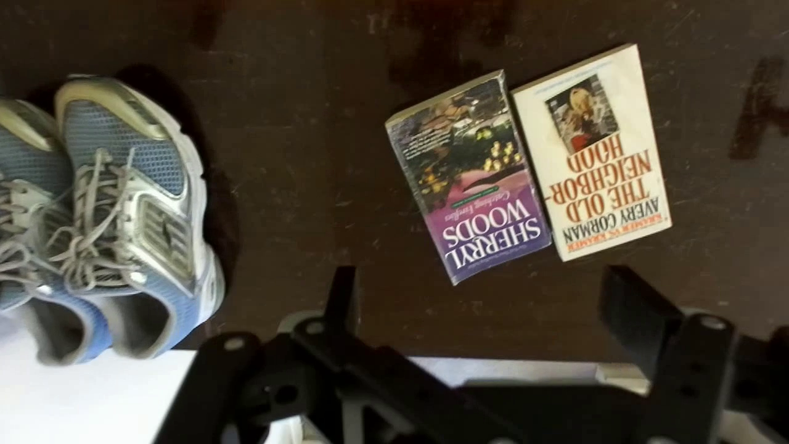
### If the photo were rotated 360 degrees, which side would the cream book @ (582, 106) end up on, right or left?
Right.

### From the camera's view, to catch the purple paperback before it topples sideways into the cream book, put the support on its left or right side?
Right.

